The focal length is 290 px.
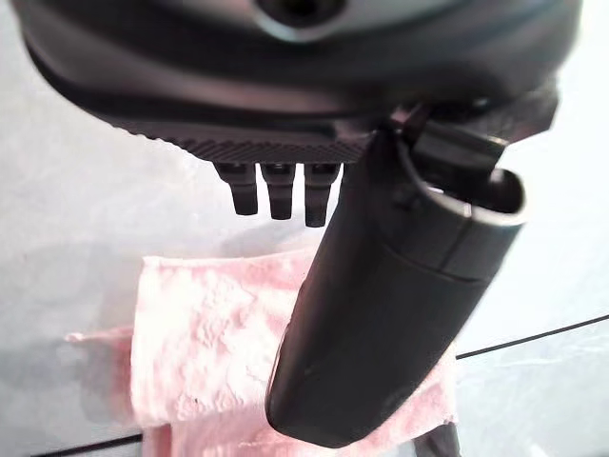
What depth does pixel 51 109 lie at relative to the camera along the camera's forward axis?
354mm

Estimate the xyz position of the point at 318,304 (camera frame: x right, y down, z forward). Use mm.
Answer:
(4, 18, 81)

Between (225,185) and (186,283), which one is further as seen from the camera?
(225,185)

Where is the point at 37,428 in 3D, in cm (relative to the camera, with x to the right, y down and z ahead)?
(-34.2, 24.1, 36.1)

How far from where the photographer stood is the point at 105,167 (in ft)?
1.19

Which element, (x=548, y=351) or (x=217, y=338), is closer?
(x=217, y=338)

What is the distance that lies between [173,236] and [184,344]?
145 millimetres

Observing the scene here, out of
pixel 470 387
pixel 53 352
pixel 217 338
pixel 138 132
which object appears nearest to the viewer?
pixel 138 132

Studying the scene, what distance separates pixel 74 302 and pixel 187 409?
218 millimetres

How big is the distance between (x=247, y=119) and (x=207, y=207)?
34.0 centimetres

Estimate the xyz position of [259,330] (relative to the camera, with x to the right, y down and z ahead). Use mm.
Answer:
(-47, 94, 297)

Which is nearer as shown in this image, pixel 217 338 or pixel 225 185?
pixel 217 338

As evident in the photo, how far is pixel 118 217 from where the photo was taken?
36.3cm

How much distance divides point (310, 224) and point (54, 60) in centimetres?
15.2

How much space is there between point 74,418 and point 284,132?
0.49 m

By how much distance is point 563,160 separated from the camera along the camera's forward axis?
42.3cm

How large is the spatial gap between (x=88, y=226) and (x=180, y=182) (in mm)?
125

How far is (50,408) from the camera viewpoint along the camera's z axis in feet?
1.19

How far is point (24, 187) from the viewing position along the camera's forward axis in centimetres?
35.3

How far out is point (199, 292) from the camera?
309 mm

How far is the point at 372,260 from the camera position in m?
0.06

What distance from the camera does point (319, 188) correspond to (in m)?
0.15

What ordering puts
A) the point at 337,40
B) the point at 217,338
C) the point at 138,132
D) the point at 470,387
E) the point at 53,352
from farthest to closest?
1. the point at 470,387
2. the point at 53,352
3. the point at 217,338
4. the point at 138,132
5. the point at 337,40
